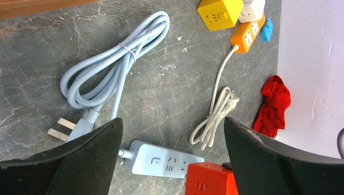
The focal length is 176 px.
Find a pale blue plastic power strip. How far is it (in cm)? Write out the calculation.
Location: (160, 161)
Edges: (160, 176), (167, 147)
Span in the image = √((167 − 160)² + (176 − 147)²) = 30 px
Physical span ≈ 4.5 cm
Depth = focal length × physical span / span in the image = 176 × 4.5 / 30 = 26.4 cm
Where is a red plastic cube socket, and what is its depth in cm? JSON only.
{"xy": [211, 180], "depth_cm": 21.6}
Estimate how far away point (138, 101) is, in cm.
26.8
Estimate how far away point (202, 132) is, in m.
0.355
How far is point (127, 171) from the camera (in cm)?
26.6
